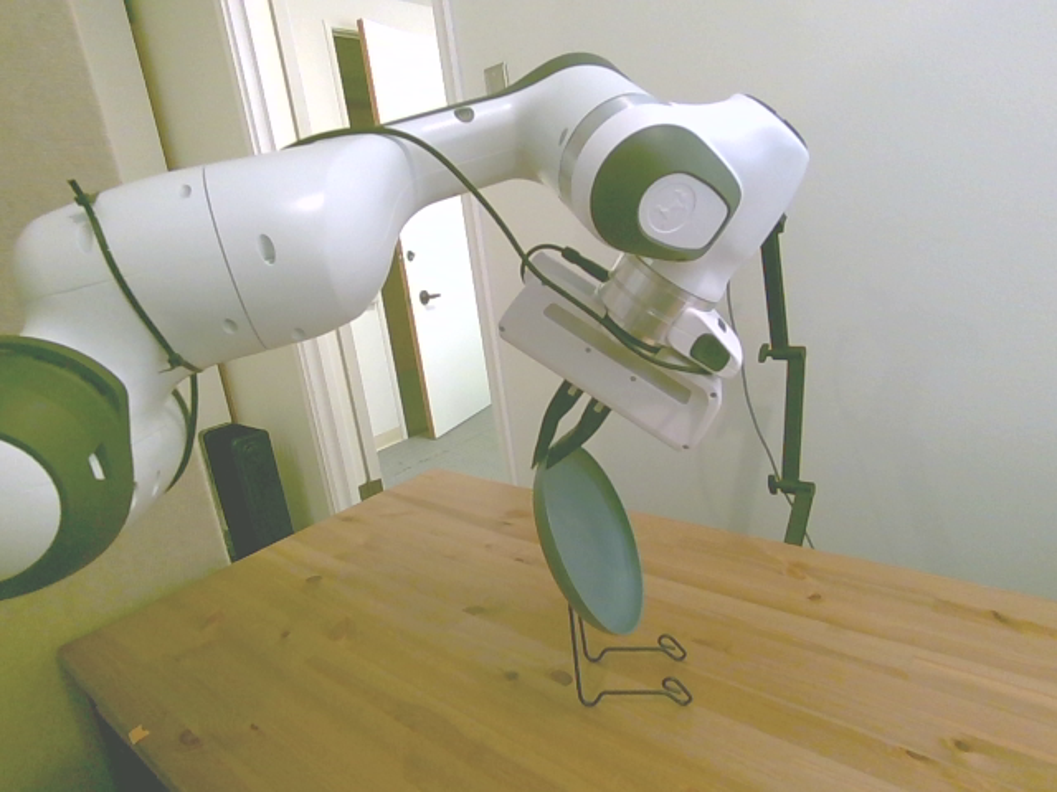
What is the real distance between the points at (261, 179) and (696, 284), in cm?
30.3
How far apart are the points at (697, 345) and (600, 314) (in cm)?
8.3
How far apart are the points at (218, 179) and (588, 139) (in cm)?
22.1
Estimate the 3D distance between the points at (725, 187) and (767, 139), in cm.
5.2
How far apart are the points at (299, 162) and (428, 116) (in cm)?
13.0
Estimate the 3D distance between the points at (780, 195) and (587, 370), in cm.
20.0
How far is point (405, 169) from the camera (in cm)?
43.3
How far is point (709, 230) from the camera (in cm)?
43.4
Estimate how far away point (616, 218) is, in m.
0.412
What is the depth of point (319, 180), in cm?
34.8
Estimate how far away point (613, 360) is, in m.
0.545
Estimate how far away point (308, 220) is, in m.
0.339
